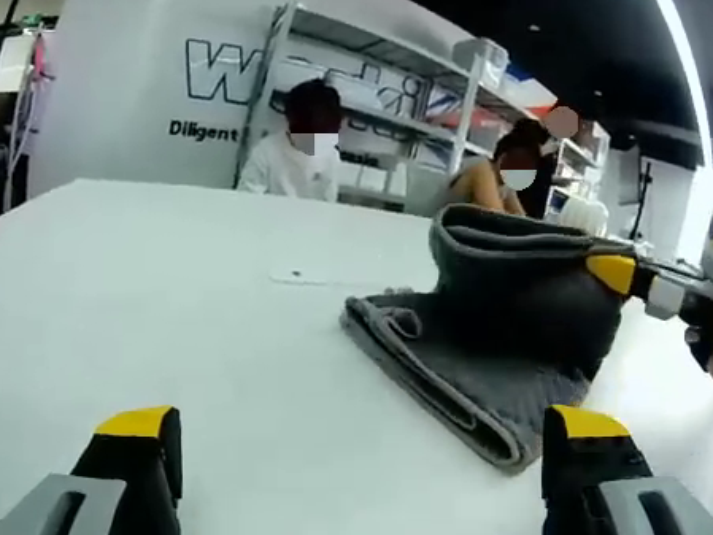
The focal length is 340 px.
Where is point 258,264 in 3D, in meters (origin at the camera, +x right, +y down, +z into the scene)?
(-0.118, -0.004, 0.392)

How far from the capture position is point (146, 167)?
2.024m

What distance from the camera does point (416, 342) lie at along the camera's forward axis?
24.9 cm

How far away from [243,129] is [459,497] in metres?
2.620

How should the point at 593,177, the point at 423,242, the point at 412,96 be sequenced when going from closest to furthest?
the point at 423,242
the point at 412,96
the point at 593,177

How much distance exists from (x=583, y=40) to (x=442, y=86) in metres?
1.709

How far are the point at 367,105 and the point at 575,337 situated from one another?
2.478 m

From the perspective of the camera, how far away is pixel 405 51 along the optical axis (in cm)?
215.9

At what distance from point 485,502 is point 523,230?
0.216 meters

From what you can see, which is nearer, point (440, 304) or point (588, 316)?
point (588, 316)

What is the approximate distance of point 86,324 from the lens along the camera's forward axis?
0.189 meters

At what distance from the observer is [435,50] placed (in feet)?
9.067

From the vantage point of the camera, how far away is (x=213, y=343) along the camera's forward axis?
0.730 feet

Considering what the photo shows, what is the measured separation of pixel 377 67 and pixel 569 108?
10.534ft

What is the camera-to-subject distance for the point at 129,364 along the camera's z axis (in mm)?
172

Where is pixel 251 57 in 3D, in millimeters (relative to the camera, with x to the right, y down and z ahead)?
(-797, -1583, 2102)

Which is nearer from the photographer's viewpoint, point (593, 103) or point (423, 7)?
point (423, 7)

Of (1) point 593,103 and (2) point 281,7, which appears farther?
(1) point 593,103

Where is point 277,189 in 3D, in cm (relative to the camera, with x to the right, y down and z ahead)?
(-31.4, -30.6, 128.0)

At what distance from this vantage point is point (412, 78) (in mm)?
2765

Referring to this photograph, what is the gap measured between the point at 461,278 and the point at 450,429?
12.1cm

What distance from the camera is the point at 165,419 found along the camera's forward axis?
8.6 centimetres

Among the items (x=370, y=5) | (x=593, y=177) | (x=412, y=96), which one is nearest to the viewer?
(x=370, y=5)
